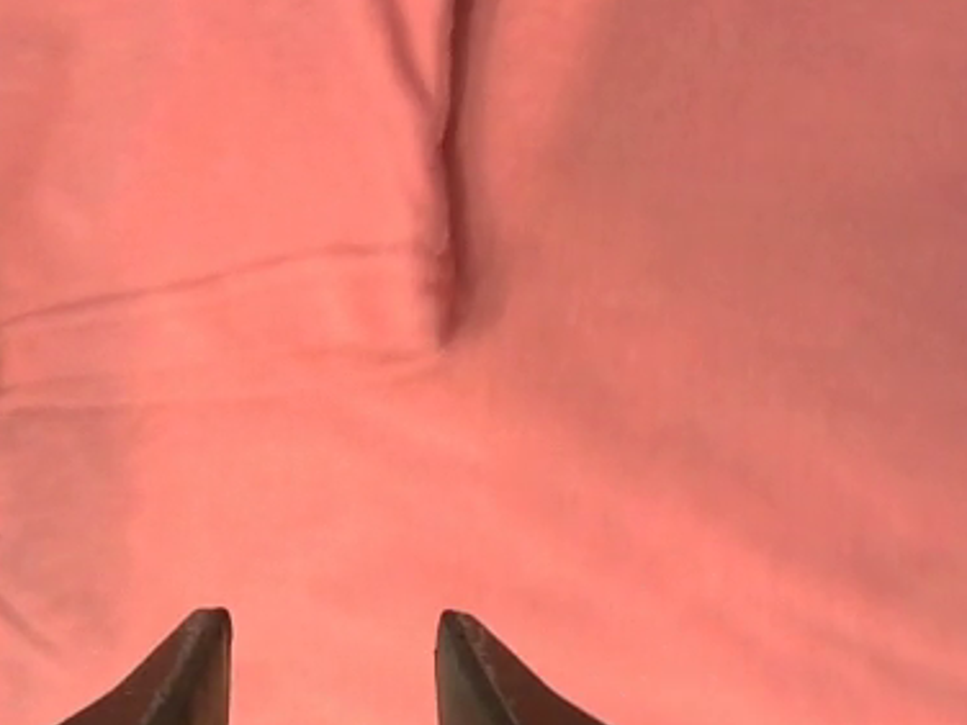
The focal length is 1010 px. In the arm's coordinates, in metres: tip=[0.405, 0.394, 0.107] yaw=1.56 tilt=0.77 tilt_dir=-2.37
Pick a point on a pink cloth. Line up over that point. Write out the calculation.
Pink cloth: pixel (775, 440)
Where the gripper would land: (568, 469)
Gap right in the picture ~ 0.042 m
Gap up in the picture ~ 0.012 m
Picture right, in the arm's axes = (cos(yaw), sin(yaw)) = (cos(1.56), sin(1.56)) = (0.011, 1.000)
Picture up, in the arm's axes = (-sin(yaw), cos(yaw)) = (-1.000, 0.011)
Move = gap right * picture right + gap up * picture up = 0.042 * (0.011, 1.000) + 0.012 * (-1.000, 0.011) = (-0.012, 0.042) m
Goal = tip + move = (0.405, 0.394) + (-0.012, 0.042) = (0.393, 0.436) m
Distance to move = sqrt((-0.012)**2 + 0.042**2) = 0.044 m
Already lined up (within 0.02 m)? 0.044 >= 0.02, so no
